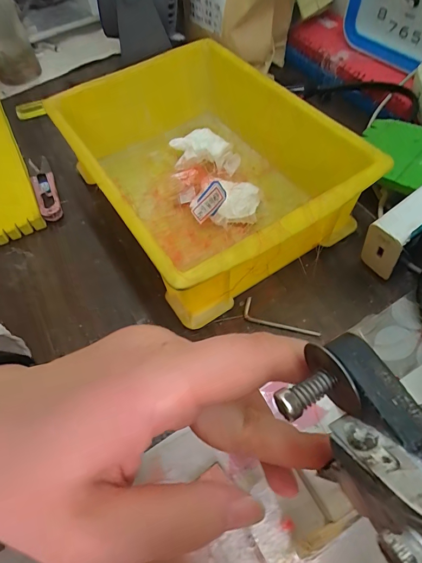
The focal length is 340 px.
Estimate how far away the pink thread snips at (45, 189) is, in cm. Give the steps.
Opposite edges: (42, 156), (58, 220)
Actual size ≈ 6.7 cm
Apparent size = √((58 − 42)² + (220 − 156)²) = 66 px
Depth = focal length × actual size ÷ apparent size = 340 × 6.7 ÷ 66 = 34.5 cm
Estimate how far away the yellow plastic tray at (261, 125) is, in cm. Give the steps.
Opposite edges: (87, 82), (231, 309)
Actual size ≈ 23.7 cm
Apparent size = √((231 − 87)² + (309 − 82)²) = 269 px
Depth = focal length × actual size ÷ apparent size = 340 × 23.7 ÷ 269 = 30.0 cm
